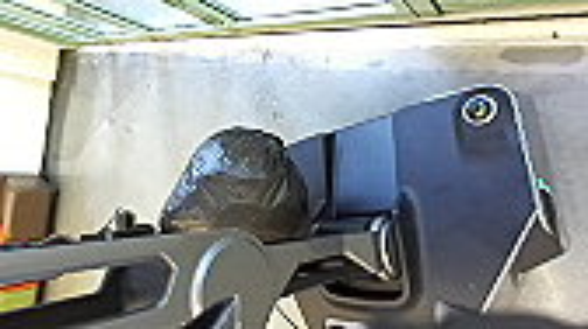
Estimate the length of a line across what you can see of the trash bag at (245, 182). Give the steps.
True span ≈ 23.3 cm
Edge pixels: (180, 175), (305, 189)
Span in pixels = √((305 − 180)² + (189 − 175)²) = 126 px
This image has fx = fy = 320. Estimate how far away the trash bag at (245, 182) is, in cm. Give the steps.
Distance from the camera = focal length × true span ÷ span in pixels = 320 × 23.3 ÷ 126 = 59.2 cm
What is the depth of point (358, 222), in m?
0.664
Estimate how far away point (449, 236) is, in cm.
60.8
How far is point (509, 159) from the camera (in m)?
0.557
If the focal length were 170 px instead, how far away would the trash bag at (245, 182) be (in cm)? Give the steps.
Distance from the camera = focal length × true span ÷ span in pixels = 170 × 23.3 ÷ 126 = 31.4 cm
